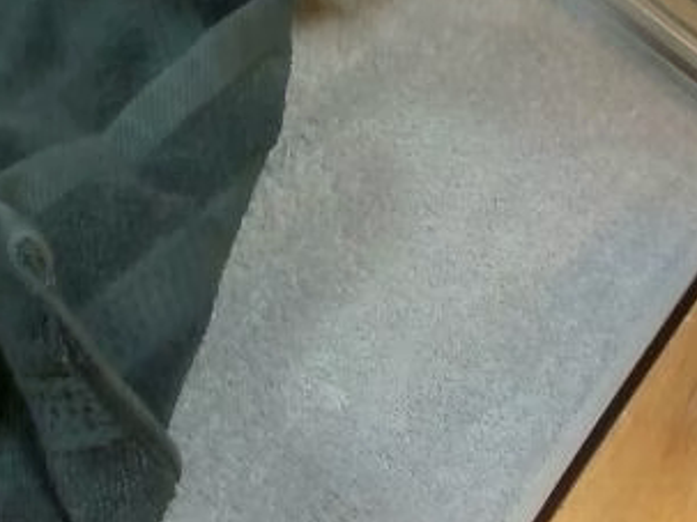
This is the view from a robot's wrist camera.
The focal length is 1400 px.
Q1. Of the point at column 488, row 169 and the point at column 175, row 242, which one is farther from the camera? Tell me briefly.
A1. That's the point at column 488, row 169.

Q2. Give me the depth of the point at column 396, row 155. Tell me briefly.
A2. It's 51.7 centimetres away.

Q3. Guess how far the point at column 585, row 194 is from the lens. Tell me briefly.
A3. Roughly 54.1 centimetres.

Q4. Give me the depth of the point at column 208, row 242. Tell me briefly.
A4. Around 45.2 centimetres.

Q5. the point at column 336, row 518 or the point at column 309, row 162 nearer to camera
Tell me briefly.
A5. The point at column 336, row 518 is closest.

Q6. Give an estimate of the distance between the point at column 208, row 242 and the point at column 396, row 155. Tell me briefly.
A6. Close to 9.6 centimetres.

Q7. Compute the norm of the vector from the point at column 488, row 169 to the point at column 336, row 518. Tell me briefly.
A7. That's roughly 16.4 centimetres.

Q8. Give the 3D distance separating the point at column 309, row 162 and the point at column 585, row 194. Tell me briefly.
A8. About 11.2 centimetres.

